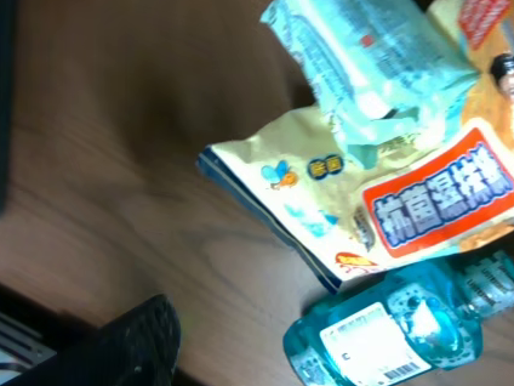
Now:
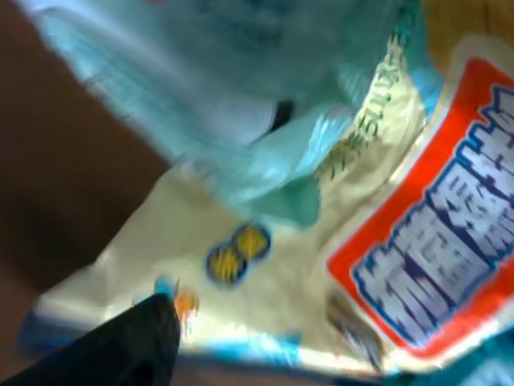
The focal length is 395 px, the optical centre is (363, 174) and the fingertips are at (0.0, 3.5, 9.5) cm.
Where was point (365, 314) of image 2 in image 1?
[372, 223]
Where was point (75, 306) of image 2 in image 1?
[231, 157]
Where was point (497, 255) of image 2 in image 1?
[447, 219]
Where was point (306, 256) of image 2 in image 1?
[355, 183]
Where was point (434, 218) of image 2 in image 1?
[424, 192]
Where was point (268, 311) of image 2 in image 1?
[328, 200]
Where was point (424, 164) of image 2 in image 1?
[431, 165]
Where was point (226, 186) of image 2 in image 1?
[342, 132]
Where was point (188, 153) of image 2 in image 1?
[335, 110]
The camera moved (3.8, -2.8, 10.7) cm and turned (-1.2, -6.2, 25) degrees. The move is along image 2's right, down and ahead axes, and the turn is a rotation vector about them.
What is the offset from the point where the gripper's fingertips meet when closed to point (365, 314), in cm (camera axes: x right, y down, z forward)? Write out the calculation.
Match in image 1: (372, 223)
Lens distortion: small
Corrected for the turn = (372, 223) rotated by (1.2, 6.2, -25) degrees = (432, 198)
Parallax in y = 198 - 314 = -116 px
Pixels from centre = 198 - 174 = 24 px
Depth = (focal length · move down - pixels from centre · move ahead) / parallax = (395 · (-2.8) - 24 · 10.7) / (-116) = (-1106 - 256.8) / (-116) = -1362.8 / (-116) = 11.7 cm
Right of the camera = (x - centre x) · depth / focal length = (365 - 363) · 11.7 / 395 = 0.1 cm
Down from the camera = (y - centre y) · depth / focal length = (314 - 174) · 11.7 / 395 = 4.1 cm
From the fingertips = (right, down, depth) - fingertips = (0.1, 4.1, 11.7) - (0.0, 3.5, 9.5) = (0.1, 0.6, 2.2) cm
Between the fingers? no
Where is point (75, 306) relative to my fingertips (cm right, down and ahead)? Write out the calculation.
Match in image 1: (231, 157)
Lens distortion: small
Corrected for the turn = (231, 157) rotated by (1.2, 6.2, -25) degrees = (279, 196)
Parallax in x = 279 - 75 = 204 px
Pixels from centre = 279 - 363 = -84 px
Depth = (focal length · move right - pixels from centre · move ahead) / parallax = (395 · 3.8 - (-84) · 10.7) / 204 = (1501 - (-898.8)) / 204 = 2399.8 / 204 = 11.8 cm
Right of the camera = (x - centre x) · depth / focal length = (75 - 363) · 11.8 / 395 = -8.6 cm
Down from the camera = (y - centre y) · depth / focal length = (306 - 174) · 11.8 / 395 = 3.9 cm
From the fingertips = (right, down, depth) - fingertips = (-8.6, 3.9, 11.8) - (0.0, 3.5, 9.5) = (-8.6, 0.4, 2.3) cm
Between the fingers? no
